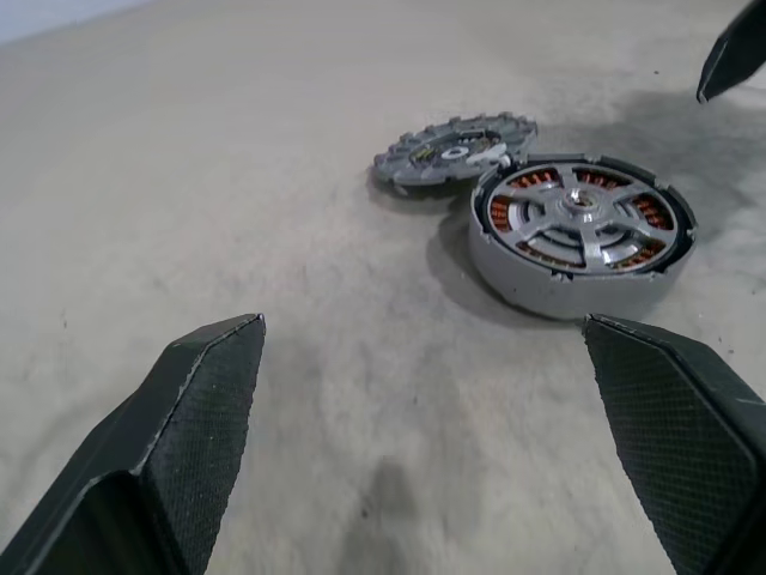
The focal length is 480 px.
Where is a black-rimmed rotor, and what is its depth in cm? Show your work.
Pixel: (583, 216)
Edge pixels: (469, 236), (694, 236)
Size in the image = 694 − 469 = 225 px
Real size ≈ 9.2 cm
Depth = focal length × real size ÷ size in the image = 480 × 9.2 ÷ 225 = 19.6 cm
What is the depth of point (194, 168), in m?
0.301
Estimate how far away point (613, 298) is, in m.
0.184
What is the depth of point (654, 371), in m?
0.078
